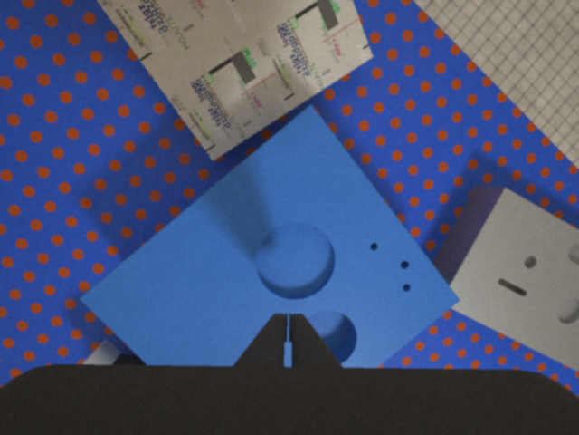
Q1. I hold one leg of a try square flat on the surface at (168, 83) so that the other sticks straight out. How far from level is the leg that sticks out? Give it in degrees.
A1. 70

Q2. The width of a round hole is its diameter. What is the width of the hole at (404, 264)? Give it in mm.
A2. 5

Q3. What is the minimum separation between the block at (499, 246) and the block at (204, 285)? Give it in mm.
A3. 11

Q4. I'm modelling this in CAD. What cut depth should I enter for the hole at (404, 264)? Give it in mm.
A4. 8

